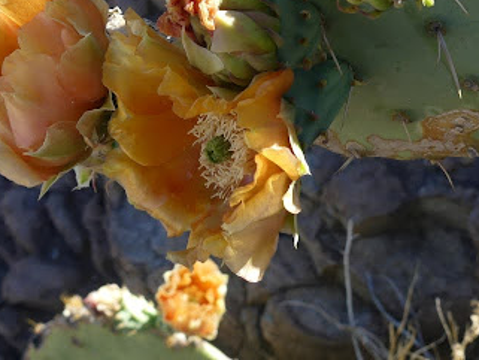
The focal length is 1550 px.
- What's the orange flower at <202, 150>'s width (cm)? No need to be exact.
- approx. 8cm
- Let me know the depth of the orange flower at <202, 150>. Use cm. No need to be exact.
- approx. 49cm
